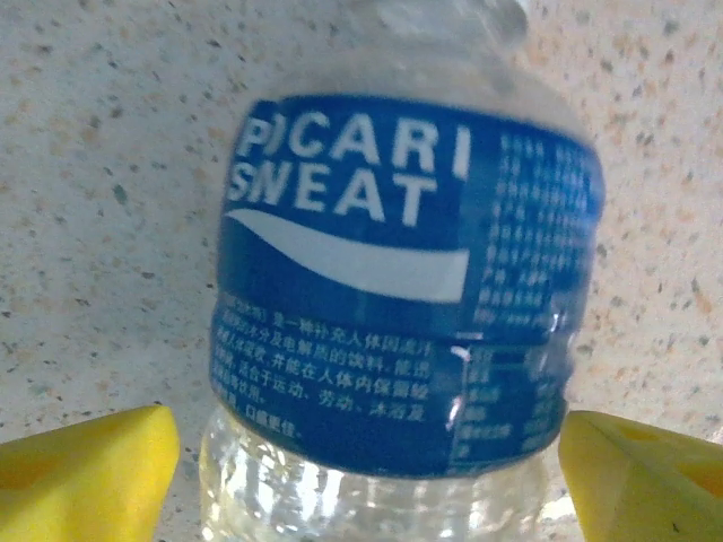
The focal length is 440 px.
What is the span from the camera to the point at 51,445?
0.237ft

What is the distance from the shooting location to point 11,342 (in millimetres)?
122

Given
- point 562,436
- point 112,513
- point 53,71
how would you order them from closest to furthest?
point 112,513
point 562,436
point 53,71

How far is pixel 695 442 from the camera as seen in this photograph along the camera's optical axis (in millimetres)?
74

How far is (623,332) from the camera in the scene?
0.113m

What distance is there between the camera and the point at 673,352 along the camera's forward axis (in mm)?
113

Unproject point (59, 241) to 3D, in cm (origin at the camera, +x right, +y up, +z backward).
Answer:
(-8.2, 0.8, -11.8)

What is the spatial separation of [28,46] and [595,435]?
6.30 inches

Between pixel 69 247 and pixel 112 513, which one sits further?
pixel 69 247

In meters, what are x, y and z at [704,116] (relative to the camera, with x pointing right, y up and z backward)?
(0.084, 0.038, -0.106)

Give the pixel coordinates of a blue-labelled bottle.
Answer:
(395, 304)

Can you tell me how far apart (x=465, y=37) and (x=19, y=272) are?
0.134 m

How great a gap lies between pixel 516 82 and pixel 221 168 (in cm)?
7.7

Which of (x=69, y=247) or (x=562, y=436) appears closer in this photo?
(x=562, y=436)

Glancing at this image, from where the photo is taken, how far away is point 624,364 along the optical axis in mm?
114

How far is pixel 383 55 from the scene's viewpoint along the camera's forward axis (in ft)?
0.348

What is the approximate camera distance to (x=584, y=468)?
3.29 inches

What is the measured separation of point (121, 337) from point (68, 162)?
0.049 metres
